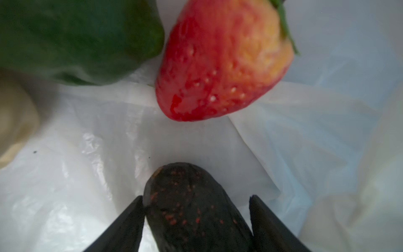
- the red fruit at x=222, y=60 offset above or below gripper aim (wrist camera): up by 3.3in
- left or right the red fruit at x=222, y=60: right
- the dark avocado at x=191, y=218 fingertip range: 0.9in
